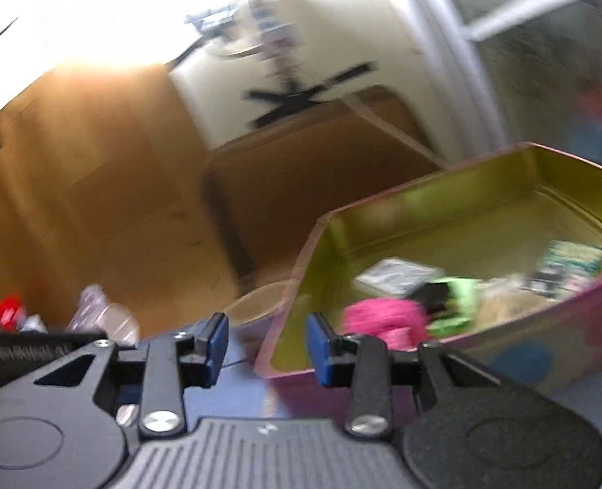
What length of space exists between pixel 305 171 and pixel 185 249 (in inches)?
9.80

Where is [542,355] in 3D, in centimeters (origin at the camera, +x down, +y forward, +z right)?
(5.8, 14.7, 12.9)

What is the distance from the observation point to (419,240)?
435 mm

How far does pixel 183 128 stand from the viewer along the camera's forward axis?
542mm

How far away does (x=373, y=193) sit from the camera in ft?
1.74

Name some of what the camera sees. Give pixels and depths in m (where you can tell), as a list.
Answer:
- clear labelled packet (397,272)
- fluffy pink ball (387,317): 0.220 m
- patterned card pack (571,263)

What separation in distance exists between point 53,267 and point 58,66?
15.87 inches

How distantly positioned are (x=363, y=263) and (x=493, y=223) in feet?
0.57

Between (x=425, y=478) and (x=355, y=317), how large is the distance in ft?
0.66

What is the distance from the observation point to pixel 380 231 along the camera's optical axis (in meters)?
0.45

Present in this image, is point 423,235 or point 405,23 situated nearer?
point 423,235

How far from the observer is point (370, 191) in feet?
1.74

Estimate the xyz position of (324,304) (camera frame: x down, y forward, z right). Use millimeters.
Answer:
(61, 358, 25)

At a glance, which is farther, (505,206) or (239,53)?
(239,53)

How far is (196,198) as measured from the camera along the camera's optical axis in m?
0.57

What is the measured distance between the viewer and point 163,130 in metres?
0.54

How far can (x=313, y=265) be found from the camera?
0.36m
